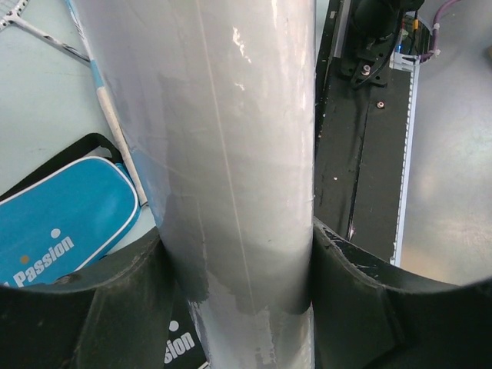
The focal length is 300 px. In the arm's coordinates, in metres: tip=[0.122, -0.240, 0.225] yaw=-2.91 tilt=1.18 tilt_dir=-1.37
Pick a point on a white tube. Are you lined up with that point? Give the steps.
White tube: at (209, 80)
Going straight down, the gripper lands at: (244, 222)
Gap right in the image: about -0.013 m
Gap up in the image: about 0.018 m
Image right, in the arm's axes = (cos(yaw), sin(yaw)) = (cos(-2.91), sin(-2.91)) = (-0.973, -0.230)
Image up, in the arm's axes = (-sin(yaw), cos(yaw)) = (0.230, -0.973)
Move = gap right * image right + gap up * image up = -0.013 * (-0.973, -0.230) + 0.018 * (0.230, -0.973) = (0.017, -0.015) m
Goal = tip + move = (0.122, -0.240) + (0.017, -0.015) = (0.139, -0.255) m
Distance to move = sqrt(0.017^2 + (-0.015)^2) = 0.023 m
Lined up (within 0.02 m)? 0.023 >= 0.02, so no
